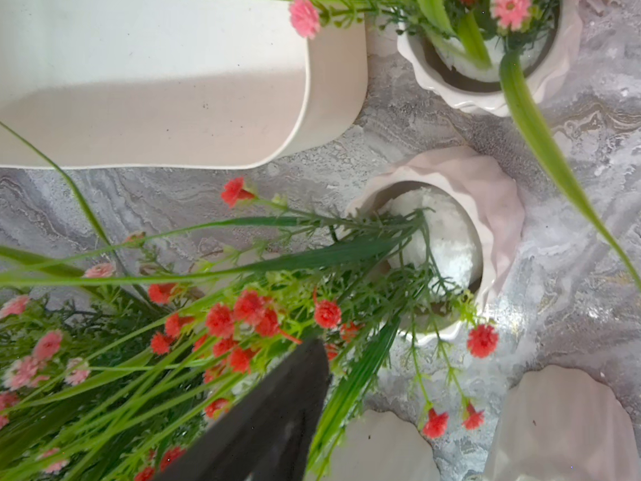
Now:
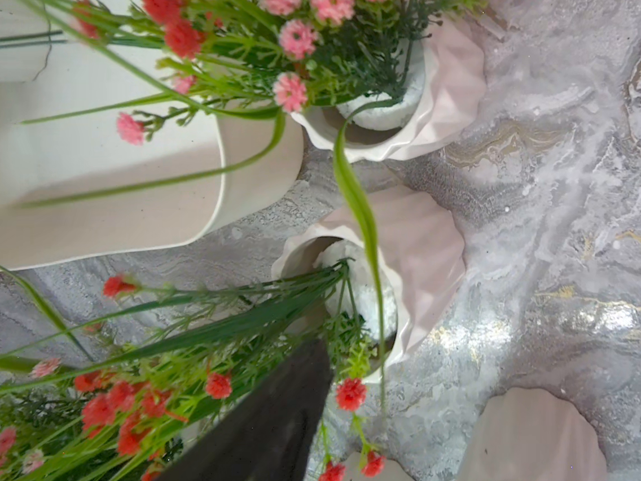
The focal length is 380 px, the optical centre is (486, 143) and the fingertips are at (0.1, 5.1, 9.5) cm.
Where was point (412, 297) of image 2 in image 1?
[495, 257]
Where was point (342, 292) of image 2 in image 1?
[413, 243]
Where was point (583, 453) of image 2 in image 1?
[626, 437]
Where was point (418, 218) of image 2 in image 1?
[493, 180]
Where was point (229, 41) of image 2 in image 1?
out of view
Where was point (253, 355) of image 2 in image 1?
[348, 290]
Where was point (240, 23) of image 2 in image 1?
out of view
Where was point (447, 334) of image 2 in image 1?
[489, 303]
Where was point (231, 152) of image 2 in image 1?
[315, 77]
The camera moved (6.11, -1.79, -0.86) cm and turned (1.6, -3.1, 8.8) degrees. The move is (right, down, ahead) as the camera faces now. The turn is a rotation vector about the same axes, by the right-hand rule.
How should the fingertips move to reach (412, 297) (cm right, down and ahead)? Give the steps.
In image 1: (495, 257)
Lens distortion: small
Corrected for the turn = (495, 257) rotated by (-1.6, 3.1, -8.8) degrees = (534, 265)
Shift in x = 534 - 412 = 122 px
Pixels from centre = 534 - 486 = 48 px
Depth = (focal length * move right - pixels from centre * move ahead) / shift = (380 * 6.11 - 48 * (-0.86)) / 122 = (2321.8 - (-41.28)) / 122 = 2363.08 / 122 = 19.4 cm
Right of the camera ~ -3.8 cm
Down from the camera ~ 7.3 cm
Offset = (right, down, depth) - fingertips = (-3.8, 7.3, 19.4) - (0.1, 5.1, 9.5) = (-3.9, 2.2, 9.9) cm
Would closing now pinch that exact spot? no
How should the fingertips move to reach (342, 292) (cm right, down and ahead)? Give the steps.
In image 1: (413, 243)
Lens distortion: small
Corrected for the turn = (413, 243) rotated by (-1.6, 3.1, -8.8) degrees = (450, 262)
Shift in x = 450 - 342 = 108 px
Pixels from centre = 450 - 486 = -36 px
Depth = (focal length * move right - pixels from centre * move ahead) / shift = (380 * 6.11 - (-36) * (-0.86)) / 108 = (2321.8 - 30.96) / 108 = 2290.84 / 108 = 21.2 cm
Right of the camera ~ -8.0 cm
Down from the camera ~ 7.8 cm
Offset = (right, down, depth) - fingertips = (-8.0, 7.8, 21.2) - (0.1, 5.1, 9.5) = (-8.1, 2.7, 11.7) cm
Would closing now pinch that exact spot? no
